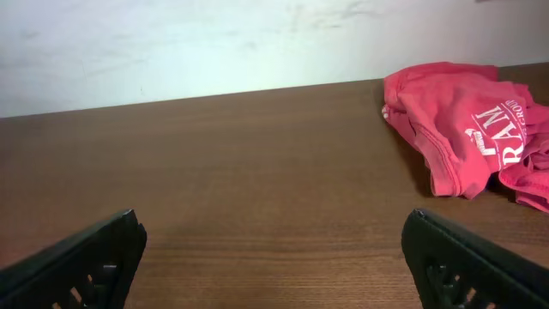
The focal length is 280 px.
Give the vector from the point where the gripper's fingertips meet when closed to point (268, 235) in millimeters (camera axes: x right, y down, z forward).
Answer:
(-4, 53, 203)

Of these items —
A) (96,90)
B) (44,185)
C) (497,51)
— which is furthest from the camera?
(96,90)

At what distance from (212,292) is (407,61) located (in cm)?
55.2

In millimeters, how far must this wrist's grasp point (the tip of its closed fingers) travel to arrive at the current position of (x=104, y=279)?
53

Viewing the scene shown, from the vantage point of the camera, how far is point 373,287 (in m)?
0.238

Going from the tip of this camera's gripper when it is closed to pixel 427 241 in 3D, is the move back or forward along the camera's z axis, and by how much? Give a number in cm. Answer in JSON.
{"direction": "back", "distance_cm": 1.8}

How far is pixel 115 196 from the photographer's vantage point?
1.261 ft

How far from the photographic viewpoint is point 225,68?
0.590 metres

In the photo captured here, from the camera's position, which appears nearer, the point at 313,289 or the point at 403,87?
the point at 313,289

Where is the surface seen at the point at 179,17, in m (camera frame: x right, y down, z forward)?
(-0.179, -0.263, 0.535)

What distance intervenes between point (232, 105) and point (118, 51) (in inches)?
10.45

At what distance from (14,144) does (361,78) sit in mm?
728

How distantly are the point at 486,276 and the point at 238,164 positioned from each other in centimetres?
36.4

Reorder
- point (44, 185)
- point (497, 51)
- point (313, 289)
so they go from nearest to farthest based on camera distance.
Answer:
point (313, 289) < point (44, 185) < point (497, 51)

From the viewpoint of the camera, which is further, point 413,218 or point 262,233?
point 262,233

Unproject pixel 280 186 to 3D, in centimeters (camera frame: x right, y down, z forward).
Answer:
(1.1, 4.2, 35.7)

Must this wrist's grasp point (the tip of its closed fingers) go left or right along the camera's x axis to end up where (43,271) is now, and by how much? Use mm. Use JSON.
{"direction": "left", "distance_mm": 51}

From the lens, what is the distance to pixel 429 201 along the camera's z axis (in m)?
0.306

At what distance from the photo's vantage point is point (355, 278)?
0.247 m

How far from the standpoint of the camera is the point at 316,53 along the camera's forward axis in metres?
0.564

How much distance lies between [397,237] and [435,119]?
0.180 meters

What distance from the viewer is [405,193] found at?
32.0cm

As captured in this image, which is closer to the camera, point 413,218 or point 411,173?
point 413,218

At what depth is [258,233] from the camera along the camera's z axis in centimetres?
30.2

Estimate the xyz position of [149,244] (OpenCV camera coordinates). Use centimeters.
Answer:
(-13.6, 10.1, 30.9)

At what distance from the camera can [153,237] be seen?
0.316 metres

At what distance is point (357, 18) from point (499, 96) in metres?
0.285
